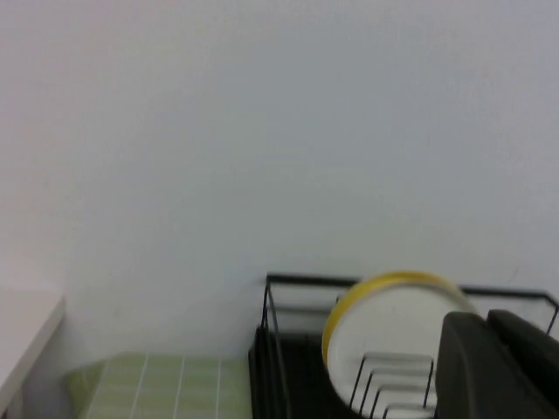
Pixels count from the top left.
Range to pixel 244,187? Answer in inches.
about 27.3 in
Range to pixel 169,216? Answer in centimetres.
about 70.3 cm
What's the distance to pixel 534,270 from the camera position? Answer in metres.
about 0.756 m
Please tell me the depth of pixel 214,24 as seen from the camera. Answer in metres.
about 0.627 m
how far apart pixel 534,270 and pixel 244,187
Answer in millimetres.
about 429 mm
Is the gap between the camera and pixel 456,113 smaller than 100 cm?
yep
